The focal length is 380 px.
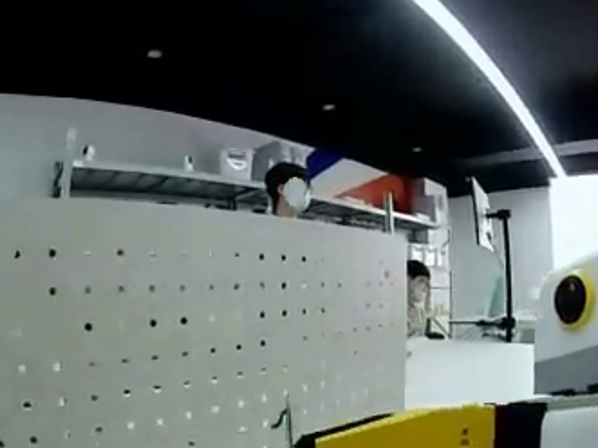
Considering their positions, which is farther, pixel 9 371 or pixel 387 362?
pixel 387 362

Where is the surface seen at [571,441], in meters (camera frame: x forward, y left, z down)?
(0.075, -0.080, 0.056)

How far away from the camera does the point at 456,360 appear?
4.561 feet

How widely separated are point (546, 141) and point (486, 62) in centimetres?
187.2

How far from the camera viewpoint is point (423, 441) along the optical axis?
8.6 centimetres

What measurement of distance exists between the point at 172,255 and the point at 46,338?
0.379ft

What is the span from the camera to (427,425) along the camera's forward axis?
0.088 m

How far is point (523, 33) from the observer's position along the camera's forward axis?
2.421 m

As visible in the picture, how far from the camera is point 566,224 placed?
4.581 metres

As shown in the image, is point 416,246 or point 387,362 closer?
point 387,362

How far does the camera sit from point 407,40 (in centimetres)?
263.8

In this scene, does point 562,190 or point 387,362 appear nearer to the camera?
point 387,362

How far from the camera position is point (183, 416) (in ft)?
0.870

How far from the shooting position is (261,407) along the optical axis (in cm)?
31.7

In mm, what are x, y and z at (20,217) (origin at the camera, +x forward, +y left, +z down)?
(209, 185, -15)

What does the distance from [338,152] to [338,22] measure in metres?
1.979

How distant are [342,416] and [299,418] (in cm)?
6.8

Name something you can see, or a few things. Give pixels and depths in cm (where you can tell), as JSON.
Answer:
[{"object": "shelf", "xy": [167, 183], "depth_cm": 253.9}, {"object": "thin wire hook", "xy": [286, 423]}, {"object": "white pegboard", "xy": [22, 409], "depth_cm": 18.4}]
